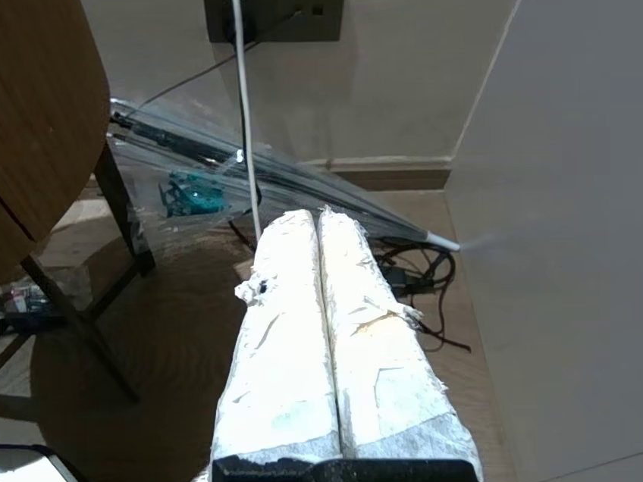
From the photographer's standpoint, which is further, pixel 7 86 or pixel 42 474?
pixel 42 474

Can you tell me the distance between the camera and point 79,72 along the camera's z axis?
1.117 feet

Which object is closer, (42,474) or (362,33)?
(42,474)

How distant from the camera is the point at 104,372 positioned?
0.731m

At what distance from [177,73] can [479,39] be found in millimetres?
421

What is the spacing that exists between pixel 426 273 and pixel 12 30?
69.3cm

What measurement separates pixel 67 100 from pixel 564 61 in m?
0.500

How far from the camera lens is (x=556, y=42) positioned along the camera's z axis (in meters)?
0.568

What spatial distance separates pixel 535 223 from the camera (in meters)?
0.618

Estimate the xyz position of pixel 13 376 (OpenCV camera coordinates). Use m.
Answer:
(-0.484, 0.212, 0.712)

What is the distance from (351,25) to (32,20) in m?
0.452

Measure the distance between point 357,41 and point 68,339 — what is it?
2.077ft

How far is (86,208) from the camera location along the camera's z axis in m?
0.890

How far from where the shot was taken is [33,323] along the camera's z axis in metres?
0.735

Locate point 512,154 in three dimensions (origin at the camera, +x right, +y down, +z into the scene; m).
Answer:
(0.249, -0.113, 0.671)

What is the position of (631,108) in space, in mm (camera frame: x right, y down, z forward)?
(269, -116, 457)

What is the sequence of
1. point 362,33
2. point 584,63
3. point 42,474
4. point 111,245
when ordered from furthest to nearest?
point 111,245 > point 362,33 > point 584,63 > point 42,474

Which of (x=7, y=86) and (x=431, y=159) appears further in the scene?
(x=431, y=159)

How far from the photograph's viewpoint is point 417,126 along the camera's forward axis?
2.693 ft

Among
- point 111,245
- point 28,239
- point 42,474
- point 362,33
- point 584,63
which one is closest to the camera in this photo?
point 28,239

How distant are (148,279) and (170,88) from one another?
0.322 meters

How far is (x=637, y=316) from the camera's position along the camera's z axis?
0.455 meters

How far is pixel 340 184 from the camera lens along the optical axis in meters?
0.829
